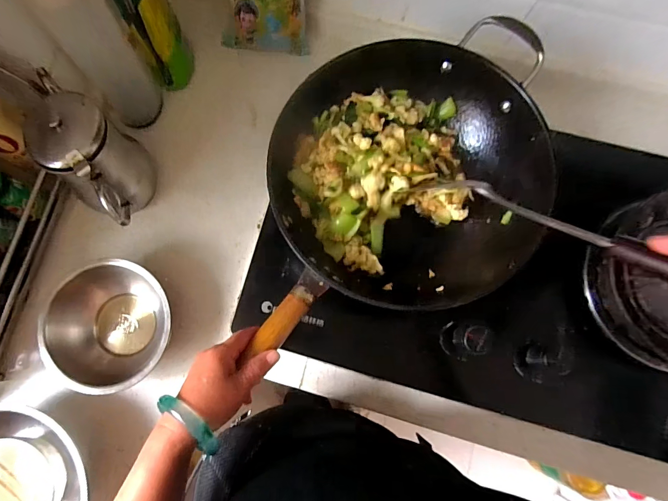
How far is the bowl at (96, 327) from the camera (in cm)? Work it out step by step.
Endpoints: (104, 261), (104, 395)
Actual size ~ 19.0 cm
Size in pixels = 395 - 261 = 134 px
Focal length ~ 370 px
Distance from the camera = focal length * actual size / size in pixels = 370 * 19.0 / 134 = 52.5 cm
